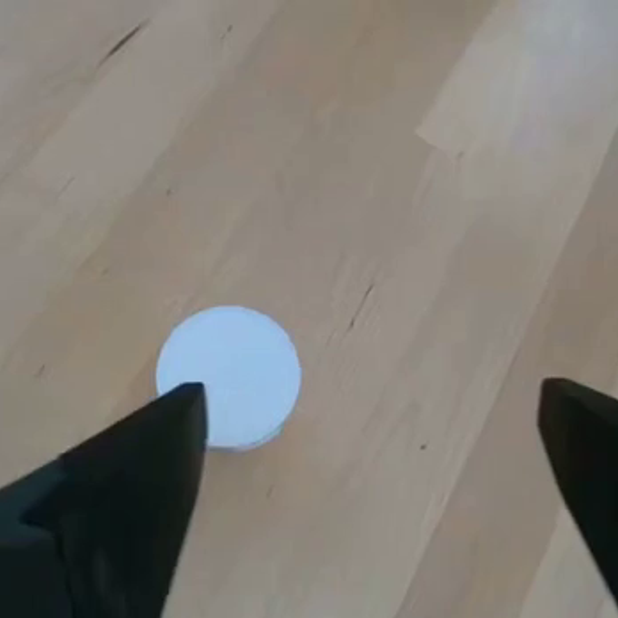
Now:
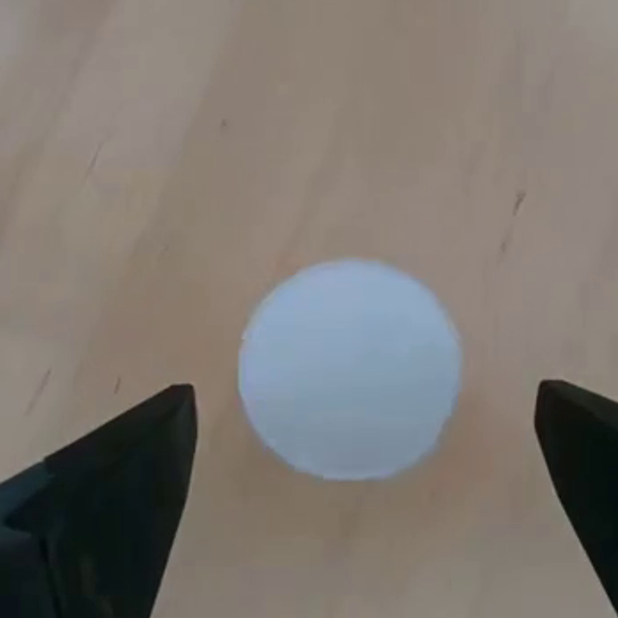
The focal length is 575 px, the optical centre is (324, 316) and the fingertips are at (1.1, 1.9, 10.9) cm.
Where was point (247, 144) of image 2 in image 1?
[186, 206]
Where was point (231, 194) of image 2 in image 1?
[165, 240]
